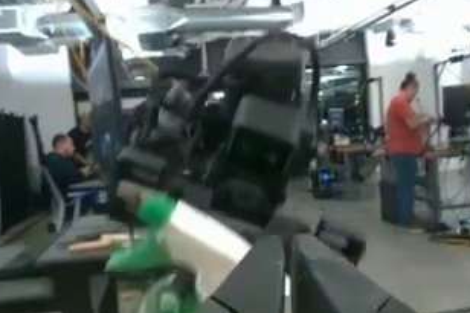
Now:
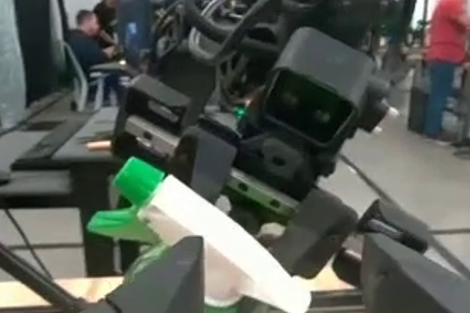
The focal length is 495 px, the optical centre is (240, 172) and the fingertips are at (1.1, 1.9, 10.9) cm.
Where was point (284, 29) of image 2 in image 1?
[228, 102]
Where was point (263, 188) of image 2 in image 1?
[236, 221]
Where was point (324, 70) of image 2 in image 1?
[267, 123]
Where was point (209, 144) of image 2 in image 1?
[191, 189]
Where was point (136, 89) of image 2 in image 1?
[124, 158]
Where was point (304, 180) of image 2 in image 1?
[265, 210]
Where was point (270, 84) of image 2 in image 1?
[230, 140]
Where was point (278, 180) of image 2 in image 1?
[246, 212]
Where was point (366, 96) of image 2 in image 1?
[301, 137]
